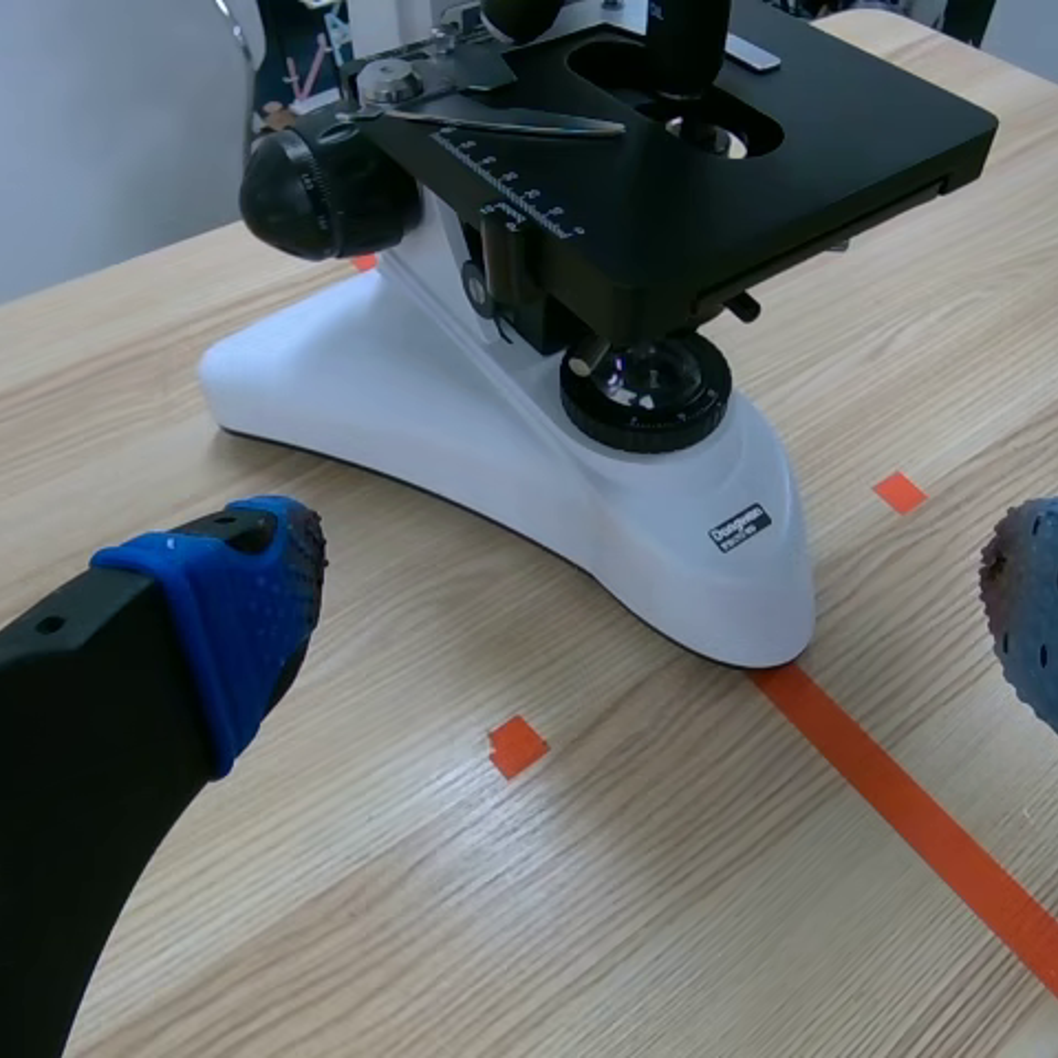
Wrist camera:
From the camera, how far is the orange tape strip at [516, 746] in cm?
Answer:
32.5 cm
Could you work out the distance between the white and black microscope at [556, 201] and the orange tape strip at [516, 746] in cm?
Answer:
19.6 cm
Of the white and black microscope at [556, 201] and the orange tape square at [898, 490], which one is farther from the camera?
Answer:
the orange tape square
